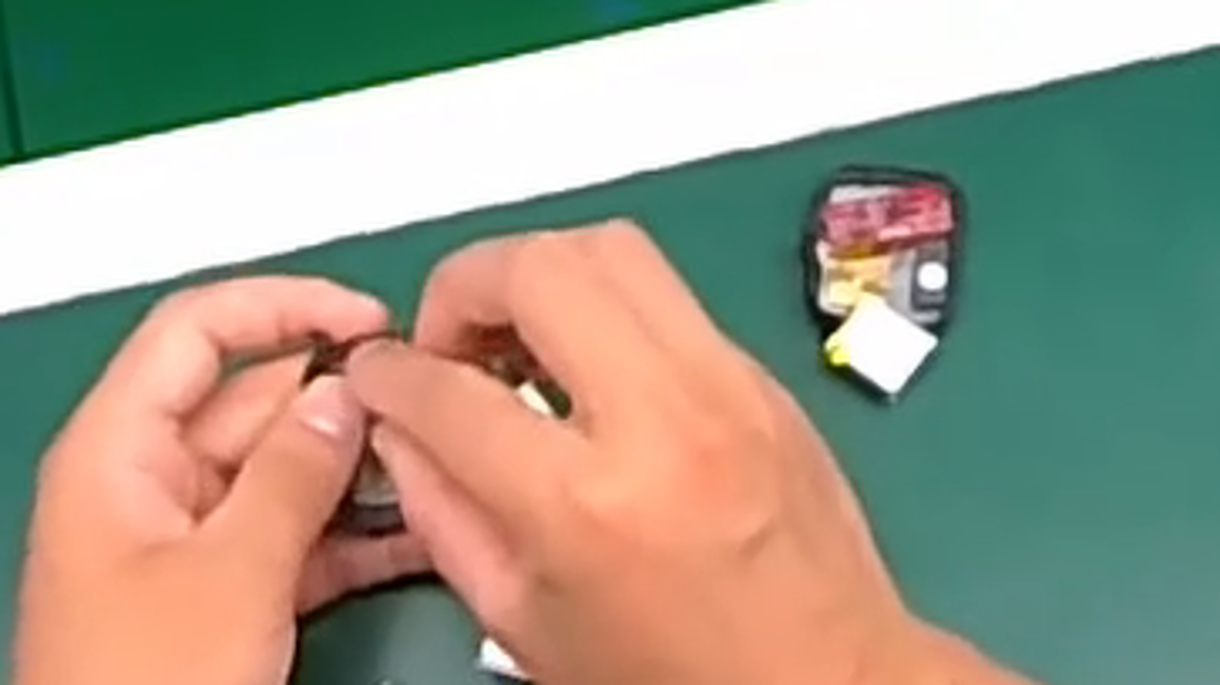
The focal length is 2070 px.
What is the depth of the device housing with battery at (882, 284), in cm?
52.0
